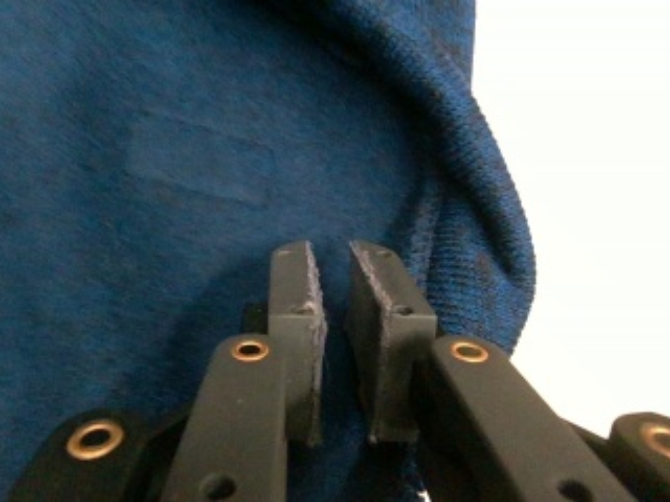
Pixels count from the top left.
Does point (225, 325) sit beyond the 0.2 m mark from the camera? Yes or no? No
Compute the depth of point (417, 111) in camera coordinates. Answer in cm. In camera coordinates, point (417, 111) has a depth of 11.9 cm.
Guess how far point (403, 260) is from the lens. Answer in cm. The z-distance from the camera to point (403, 260) is 11.4 cm.
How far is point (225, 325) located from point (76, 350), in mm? A straight line from point (225, 325) to point (76, 350) would be 32 mm long.
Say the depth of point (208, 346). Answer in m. Measured from the camera, point (208, 346) is 0.103 m away.
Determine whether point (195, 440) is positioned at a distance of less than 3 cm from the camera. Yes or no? No
